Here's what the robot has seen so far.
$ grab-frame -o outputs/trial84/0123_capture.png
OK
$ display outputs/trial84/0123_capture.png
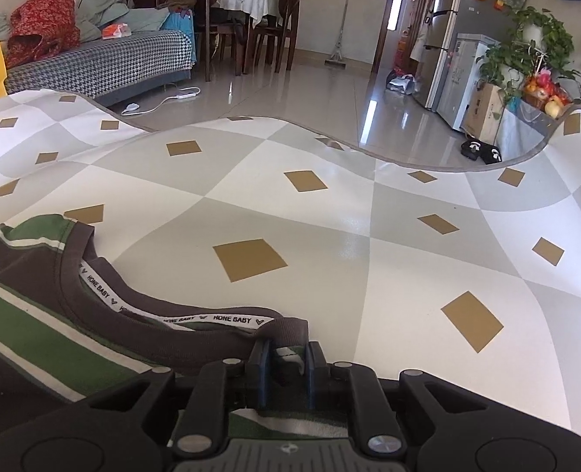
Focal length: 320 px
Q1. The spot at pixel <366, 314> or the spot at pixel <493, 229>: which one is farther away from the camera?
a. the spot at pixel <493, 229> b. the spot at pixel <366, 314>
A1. a

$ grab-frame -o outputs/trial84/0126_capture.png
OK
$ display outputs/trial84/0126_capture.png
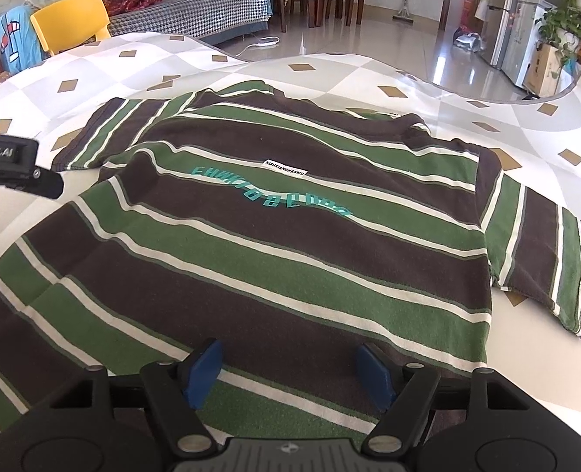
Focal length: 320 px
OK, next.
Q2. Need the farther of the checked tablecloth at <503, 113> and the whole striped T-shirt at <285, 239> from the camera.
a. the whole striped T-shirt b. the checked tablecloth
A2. b

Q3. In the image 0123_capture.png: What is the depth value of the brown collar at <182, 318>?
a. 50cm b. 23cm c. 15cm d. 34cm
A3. c

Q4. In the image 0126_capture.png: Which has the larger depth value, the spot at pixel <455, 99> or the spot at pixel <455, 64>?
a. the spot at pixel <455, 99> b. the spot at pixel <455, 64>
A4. b

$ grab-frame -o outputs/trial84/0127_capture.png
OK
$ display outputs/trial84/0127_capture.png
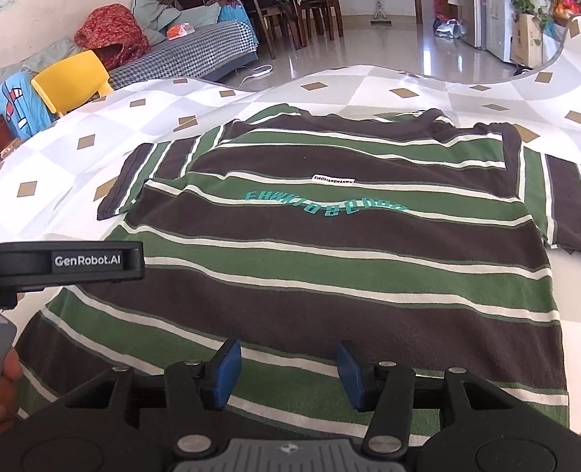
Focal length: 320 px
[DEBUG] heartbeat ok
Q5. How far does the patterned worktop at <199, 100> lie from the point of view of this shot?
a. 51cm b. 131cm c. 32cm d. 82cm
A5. d

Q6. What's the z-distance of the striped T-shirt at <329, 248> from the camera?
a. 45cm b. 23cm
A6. b

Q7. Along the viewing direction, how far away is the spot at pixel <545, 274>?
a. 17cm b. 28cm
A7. a

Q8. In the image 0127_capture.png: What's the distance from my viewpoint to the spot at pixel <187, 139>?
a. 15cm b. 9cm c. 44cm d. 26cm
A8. c

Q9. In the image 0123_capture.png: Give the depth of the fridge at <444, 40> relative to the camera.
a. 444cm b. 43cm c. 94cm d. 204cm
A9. d

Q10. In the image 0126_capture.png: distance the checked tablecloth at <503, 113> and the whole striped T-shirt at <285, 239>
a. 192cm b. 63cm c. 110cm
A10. b

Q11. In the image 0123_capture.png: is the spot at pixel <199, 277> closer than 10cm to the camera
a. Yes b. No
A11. b

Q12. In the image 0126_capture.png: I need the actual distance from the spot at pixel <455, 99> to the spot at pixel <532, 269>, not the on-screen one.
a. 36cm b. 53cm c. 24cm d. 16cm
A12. b

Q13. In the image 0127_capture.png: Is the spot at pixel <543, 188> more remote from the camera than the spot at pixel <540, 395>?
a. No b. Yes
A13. b

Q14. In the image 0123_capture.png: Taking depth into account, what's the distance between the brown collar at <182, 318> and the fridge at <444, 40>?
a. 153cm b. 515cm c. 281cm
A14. c

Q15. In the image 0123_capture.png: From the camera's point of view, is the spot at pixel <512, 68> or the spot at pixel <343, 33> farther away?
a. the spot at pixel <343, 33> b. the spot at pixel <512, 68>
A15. a

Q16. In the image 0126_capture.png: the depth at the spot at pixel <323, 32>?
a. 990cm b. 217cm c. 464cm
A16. b

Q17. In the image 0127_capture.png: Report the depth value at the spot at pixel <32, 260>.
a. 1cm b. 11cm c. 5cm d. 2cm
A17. b

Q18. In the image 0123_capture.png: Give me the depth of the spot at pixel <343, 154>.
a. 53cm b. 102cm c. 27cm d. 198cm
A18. a

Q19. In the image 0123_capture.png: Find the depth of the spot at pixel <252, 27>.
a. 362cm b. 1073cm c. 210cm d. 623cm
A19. c

